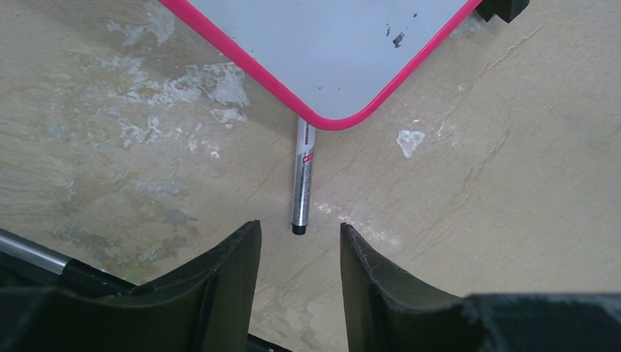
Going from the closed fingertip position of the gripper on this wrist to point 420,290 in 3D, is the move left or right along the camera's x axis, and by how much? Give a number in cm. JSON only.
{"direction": "right", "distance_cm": 3.4}

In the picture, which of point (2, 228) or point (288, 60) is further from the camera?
point (2, 228)

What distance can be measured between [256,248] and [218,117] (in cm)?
8.7

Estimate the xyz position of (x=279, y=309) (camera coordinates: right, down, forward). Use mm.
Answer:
(-26, 95, 228)

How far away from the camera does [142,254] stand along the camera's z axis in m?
0.21

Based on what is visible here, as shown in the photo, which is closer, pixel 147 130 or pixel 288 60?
pixel 288 60

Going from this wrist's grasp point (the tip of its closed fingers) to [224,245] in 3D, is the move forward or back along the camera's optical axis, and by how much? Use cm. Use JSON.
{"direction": "back", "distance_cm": 3.6}

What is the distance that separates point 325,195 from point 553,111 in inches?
5.89

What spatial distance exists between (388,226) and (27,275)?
238 millimetres

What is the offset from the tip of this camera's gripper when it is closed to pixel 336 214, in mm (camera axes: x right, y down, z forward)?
(22, -1, 58)

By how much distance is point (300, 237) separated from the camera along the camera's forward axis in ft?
0.69

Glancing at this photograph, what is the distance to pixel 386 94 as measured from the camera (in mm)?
152

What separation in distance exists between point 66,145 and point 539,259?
322 millimetres

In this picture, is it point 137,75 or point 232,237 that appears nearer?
point 232,237

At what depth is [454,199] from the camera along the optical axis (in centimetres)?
20.7

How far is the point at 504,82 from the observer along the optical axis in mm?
184

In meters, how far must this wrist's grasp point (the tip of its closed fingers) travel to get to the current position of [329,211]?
0.06

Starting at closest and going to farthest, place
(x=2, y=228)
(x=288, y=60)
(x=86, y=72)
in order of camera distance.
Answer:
1. (x=288, y=60)
2. (x=86, y=72)
3. (x=2, y=228)

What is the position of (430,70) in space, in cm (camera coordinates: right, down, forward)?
(6.6, -6.2, 18.0)

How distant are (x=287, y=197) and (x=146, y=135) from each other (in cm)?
9.1

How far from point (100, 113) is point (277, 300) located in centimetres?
16.4

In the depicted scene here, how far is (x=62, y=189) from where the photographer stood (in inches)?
7.58

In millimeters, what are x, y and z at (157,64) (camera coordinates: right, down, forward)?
(-88, -63, 173)

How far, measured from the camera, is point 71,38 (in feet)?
0.55

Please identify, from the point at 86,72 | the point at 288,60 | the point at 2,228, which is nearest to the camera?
the point at 288,60

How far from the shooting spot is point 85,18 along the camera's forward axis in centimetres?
16.4

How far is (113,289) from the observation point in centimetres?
21.1
